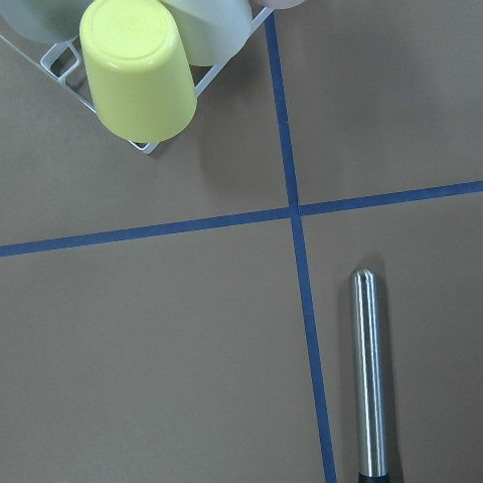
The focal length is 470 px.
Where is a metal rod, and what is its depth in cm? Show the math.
Position in the image: (373, 460)
Opposite edges: (355, 375), (380, 374)
Apparent size = √((380 - 355)² + (375 - 374)²) = 25 px
True size ≈ 2.2 cm
Depth = focal length × true size / apparent size = 470 × 2.2 / 25 = 41.4 cm
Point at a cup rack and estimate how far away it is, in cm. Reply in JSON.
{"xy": [64, 54], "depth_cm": 44.0}
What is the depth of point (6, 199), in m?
0.437
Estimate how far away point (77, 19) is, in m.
0.356
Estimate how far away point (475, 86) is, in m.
0.434
